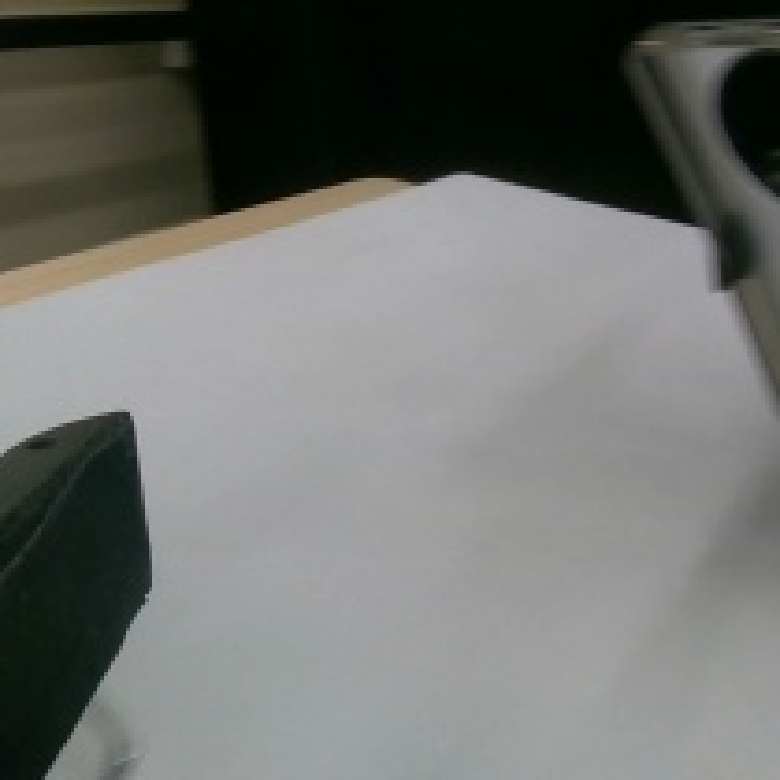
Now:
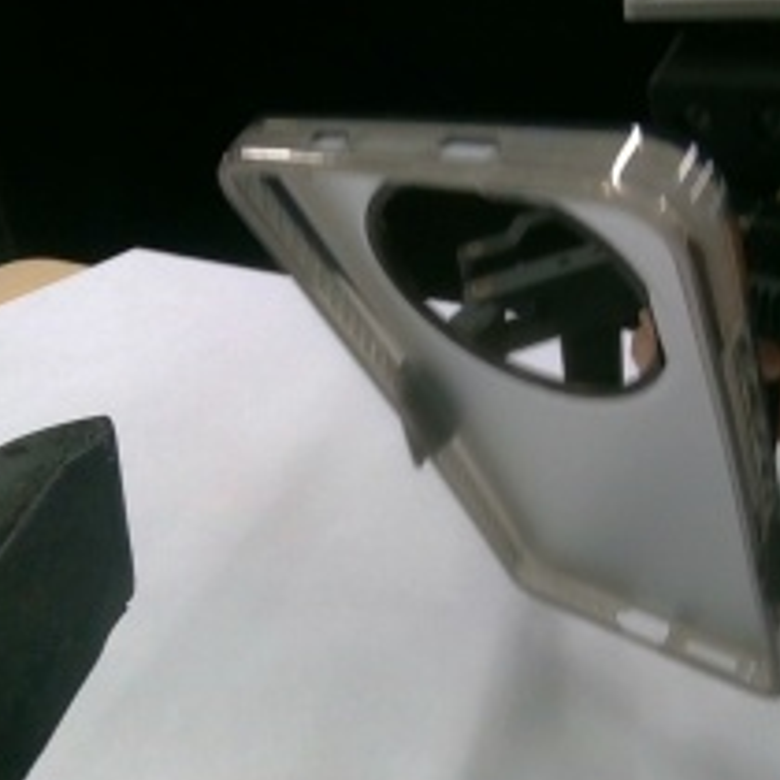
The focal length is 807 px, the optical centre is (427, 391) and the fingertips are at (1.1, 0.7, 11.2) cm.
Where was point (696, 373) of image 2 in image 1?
out of view
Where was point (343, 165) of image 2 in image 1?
[702, 44]
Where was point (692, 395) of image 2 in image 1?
out of view
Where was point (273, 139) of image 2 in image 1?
[656, 33]
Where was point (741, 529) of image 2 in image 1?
out of view
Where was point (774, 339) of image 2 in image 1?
out of view
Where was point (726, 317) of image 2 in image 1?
out of view
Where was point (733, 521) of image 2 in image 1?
out of view
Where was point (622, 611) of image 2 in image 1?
out of view
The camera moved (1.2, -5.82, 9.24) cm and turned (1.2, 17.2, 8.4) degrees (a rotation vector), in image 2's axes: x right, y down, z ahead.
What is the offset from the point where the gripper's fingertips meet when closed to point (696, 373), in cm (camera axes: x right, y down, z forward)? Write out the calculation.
Same point in image 1: out of view, so can't triangulate
Depth by eye ≈ 11.2 cm
Right of the camera = (x - centre x) · depth / focal length = (696 - 427) · 11.2 / 807 = 3.7 cm
Down from the camera = (y - centre y) · depth / focal length = (373 - 391) · 11.2 / 807 = -0.2 cm
Offset = (right, down, depth) - fingertips = (3.7, -0.2, 11.2) - (1.1, 0.7, 11.2) = (2.6, -0.9, 0.0) cm
Would the fingertips close on that exact spot? maybe
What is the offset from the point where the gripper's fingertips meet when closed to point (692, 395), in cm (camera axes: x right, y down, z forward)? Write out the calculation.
Same point in image 1: out of view, so can't triangulate
Depth by eye ≈ 11.8 cm
Right of the camera = (x - centre x) · depth / focal length = (692 - 427) · 11.8 / 807 = 3.9 cm
Down from the camera = (y - centre y) · depth / focal length = (395 - 391) · 11.8 / 807 = 0.1 cm
Offset = (right, down, depth) - fingertips = (3.9, 0.1, 11.8) - (1.1, 0.7, 11.2) = (2.8, -0.6, 0.6) cm
Would the fingertips close on that exact spot? maybe
